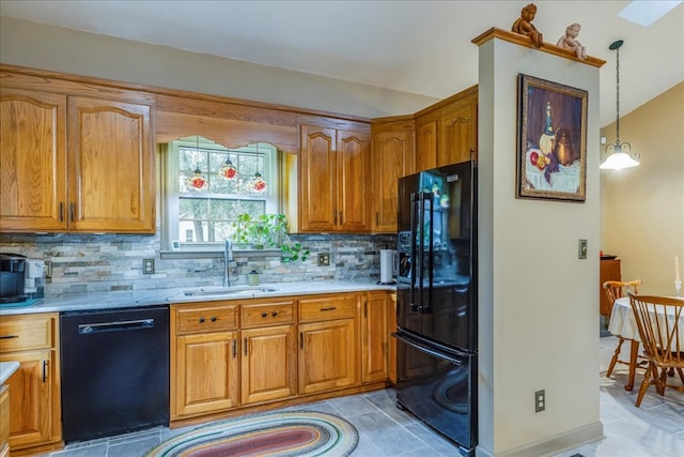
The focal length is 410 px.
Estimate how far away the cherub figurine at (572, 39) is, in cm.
249.6
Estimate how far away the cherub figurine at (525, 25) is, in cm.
233.4
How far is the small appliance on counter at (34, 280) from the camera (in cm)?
258.0
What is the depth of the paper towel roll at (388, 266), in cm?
364.6
